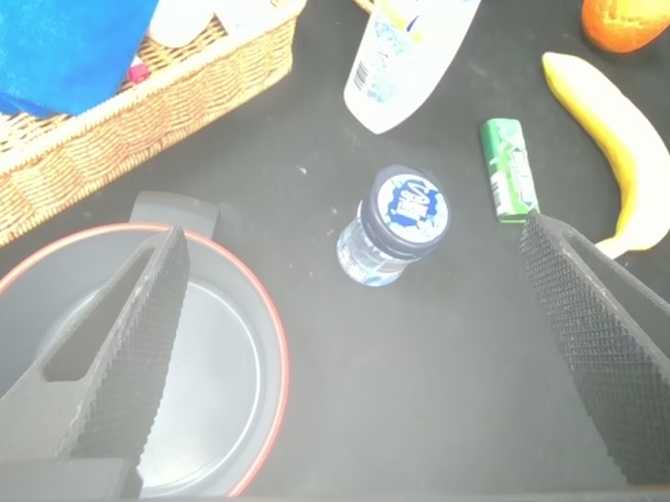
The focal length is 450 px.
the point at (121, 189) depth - 291 mm
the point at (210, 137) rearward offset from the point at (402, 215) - 76 mm
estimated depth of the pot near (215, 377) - 265 mm
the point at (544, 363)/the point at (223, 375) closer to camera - the point at (223, 375)
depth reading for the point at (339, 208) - 319 mm
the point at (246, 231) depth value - 298 mm
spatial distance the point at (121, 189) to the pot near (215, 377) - 137 mm
